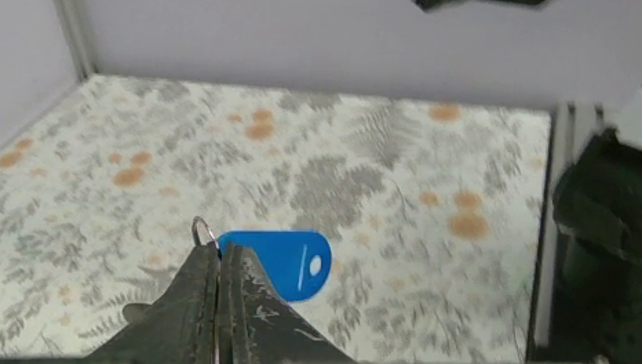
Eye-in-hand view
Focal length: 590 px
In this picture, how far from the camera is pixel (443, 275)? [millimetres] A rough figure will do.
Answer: 568
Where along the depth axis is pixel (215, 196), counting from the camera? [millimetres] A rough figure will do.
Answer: 683
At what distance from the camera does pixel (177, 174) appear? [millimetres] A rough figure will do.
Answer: 721
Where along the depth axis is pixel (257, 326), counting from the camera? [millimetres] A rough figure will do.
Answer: 90
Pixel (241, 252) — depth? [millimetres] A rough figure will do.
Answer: 130
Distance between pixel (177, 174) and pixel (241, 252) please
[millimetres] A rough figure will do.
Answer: 614
